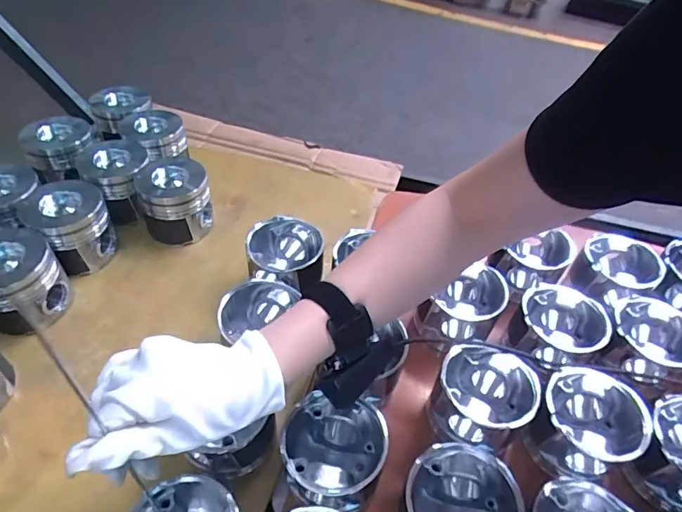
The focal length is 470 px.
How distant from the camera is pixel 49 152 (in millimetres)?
652

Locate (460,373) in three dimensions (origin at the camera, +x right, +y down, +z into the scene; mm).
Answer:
(128, 126, 505)

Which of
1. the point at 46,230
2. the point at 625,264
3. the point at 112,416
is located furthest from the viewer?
the point at 625,264

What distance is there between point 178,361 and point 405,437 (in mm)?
280

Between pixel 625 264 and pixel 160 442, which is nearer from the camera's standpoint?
pixel 160 442

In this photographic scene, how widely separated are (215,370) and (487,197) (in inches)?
9.70

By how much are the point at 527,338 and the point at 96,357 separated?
1.594 feet

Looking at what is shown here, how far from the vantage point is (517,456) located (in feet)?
1.61

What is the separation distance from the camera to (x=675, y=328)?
1.765 ft

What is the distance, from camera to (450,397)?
17.87 inches

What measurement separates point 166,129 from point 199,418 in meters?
0.54

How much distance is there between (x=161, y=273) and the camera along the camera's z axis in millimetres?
640

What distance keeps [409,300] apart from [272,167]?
1.578 ft

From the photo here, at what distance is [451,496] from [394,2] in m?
2.65

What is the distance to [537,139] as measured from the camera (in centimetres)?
32.7

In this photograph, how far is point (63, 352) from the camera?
0.53 m

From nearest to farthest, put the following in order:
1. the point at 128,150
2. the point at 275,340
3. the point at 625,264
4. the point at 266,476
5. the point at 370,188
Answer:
the point at 275,340, the point at 266,476, the point at 625,264, the point at 128,150, the point at 370,188

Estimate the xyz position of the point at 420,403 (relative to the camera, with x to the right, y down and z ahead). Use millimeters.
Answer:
(91, 170, 543)

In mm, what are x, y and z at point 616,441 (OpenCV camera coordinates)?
(274, 184, 468)

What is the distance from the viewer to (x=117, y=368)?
339 mm

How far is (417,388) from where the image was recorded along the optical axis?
550 millimetres

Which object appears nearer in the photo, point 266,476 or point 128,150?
point 266,476

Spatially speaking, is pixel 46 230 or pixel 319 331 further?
pixel 46 230
